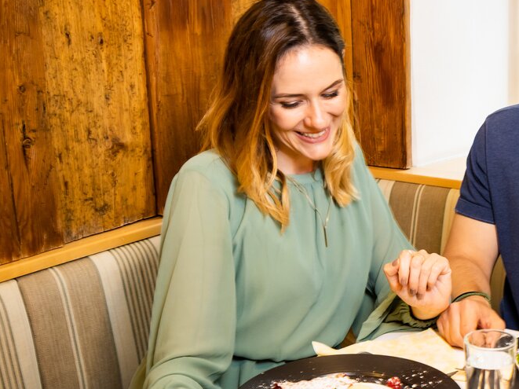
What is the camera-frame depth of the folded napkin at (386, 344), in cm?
141.2
